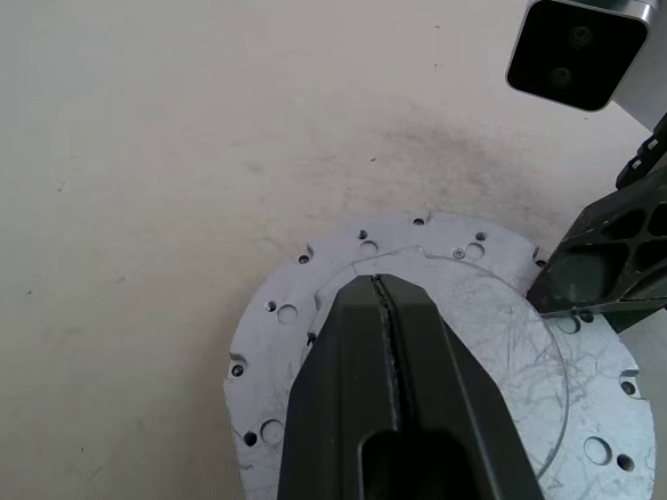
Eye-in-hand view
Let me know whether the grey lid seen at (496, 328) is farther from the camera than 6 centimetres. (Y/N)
Y
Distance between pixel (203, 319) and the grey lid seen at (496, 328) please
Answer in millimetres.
about 88 millimetres
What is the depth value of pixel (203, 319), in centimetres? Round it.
about 14 centimetres
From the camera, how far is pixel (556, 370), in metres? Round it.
about 0.10 metres
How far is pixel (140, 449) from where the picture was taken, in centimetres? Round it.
about 12 centimetres
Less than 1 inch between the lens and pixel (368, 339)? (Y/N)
N
